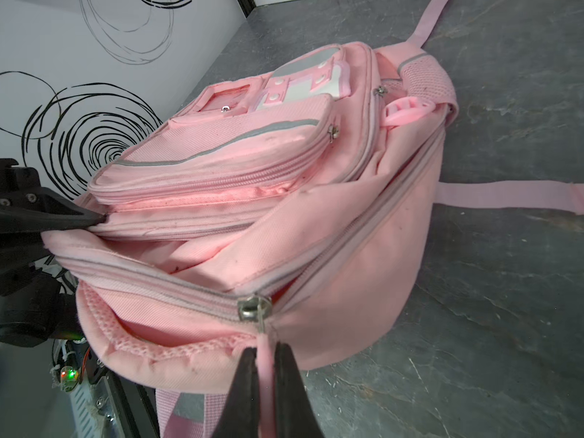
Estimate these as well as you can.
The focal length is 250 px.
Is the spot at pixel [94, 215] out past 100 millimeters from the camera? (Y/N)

Y.

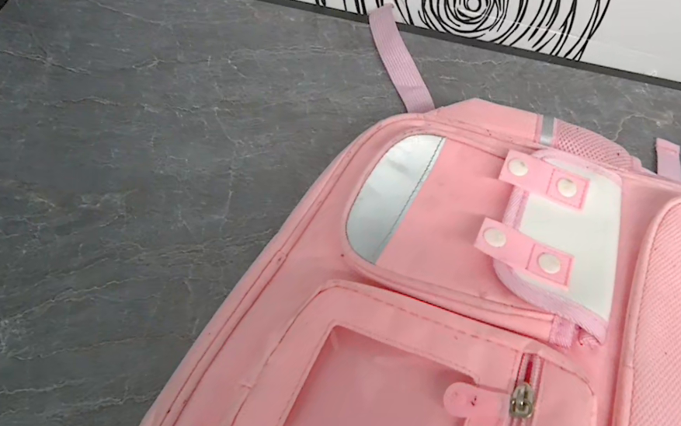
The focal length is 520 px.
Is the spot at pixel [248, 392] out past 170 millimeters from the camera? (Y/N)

Y.

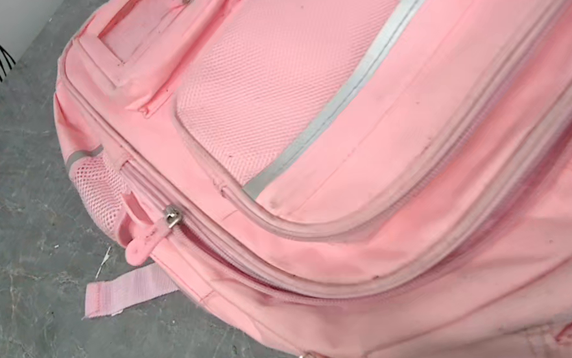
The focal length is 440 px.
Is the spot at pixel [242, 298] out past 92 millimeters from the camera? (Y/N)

Y.

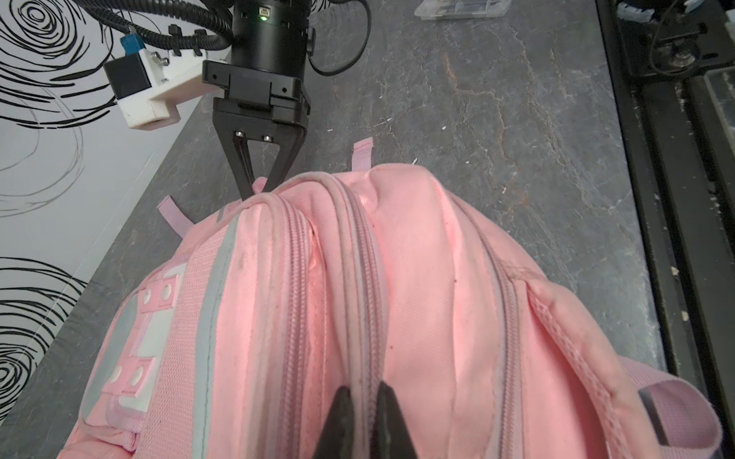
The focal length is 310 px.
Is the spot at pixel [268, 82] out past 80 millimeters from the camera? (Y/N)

Y.

